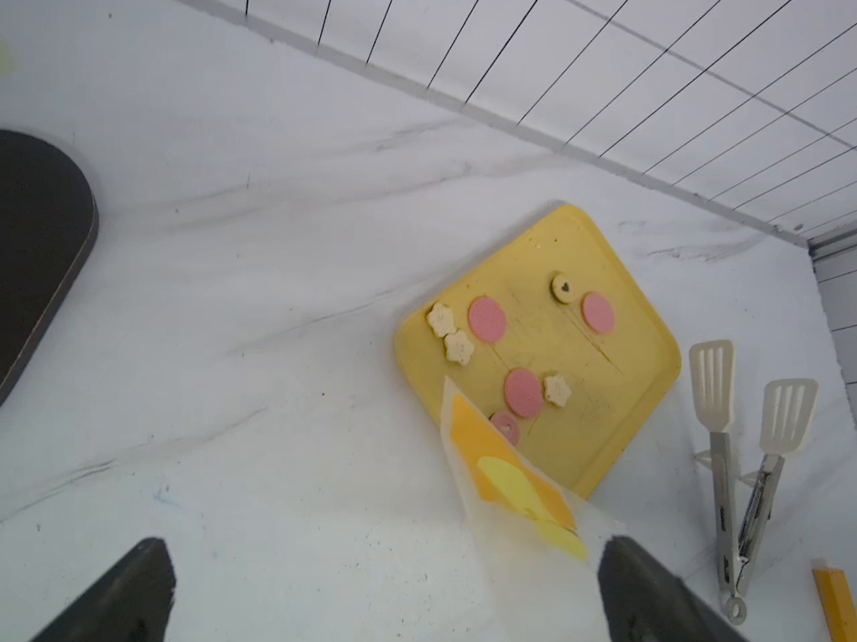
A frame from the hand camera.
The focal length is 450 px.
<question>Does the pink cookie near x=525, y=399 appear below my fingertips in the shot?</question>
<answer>no</answer>
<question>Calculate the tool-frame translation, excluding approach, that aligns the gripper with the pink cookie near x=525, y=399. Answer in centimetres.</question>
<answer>right by 14.3 and down by 18.1</answer>
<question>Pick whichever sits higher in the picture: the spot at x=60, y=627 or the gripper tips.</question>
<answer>the gripper tips</answer>
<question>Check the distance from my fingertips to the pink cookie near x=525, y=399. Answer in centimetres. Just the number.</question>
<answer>36.1</answer>
